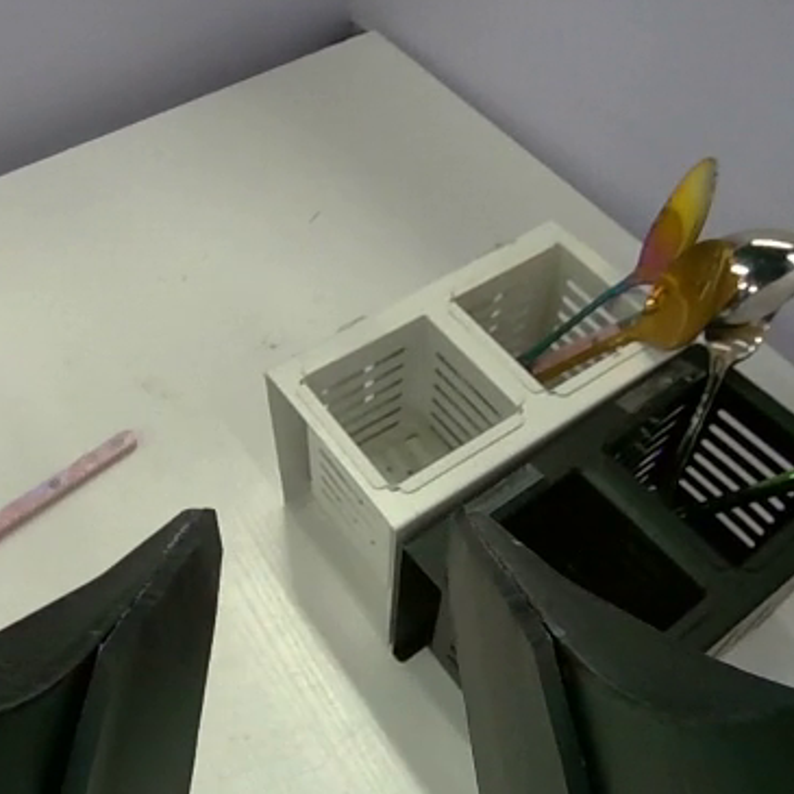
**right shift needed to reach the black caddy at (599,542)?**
Yes.

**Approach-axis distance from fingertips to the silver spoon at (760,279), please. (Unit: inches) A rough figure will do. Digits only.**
8

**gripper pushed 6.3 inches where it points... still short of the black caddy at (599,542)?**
No.

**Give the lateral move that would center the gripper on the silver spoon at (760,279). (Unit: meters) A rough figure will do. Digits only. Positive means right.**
0.19

